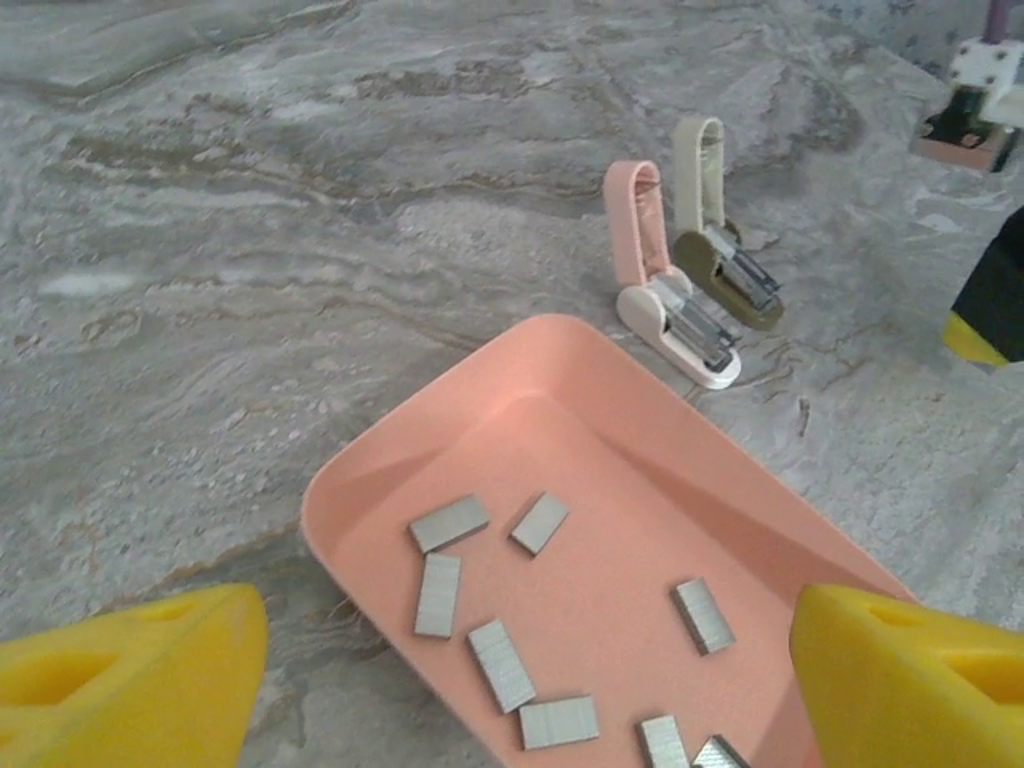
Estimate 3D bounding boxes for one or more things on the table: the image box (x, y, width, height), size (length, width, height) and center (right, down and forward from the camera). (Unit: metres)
pink and white stapler: [603, 160, 138, 230]; [0.095, 0.031, 0.066]; [0.075, -0.047, 0.286] m

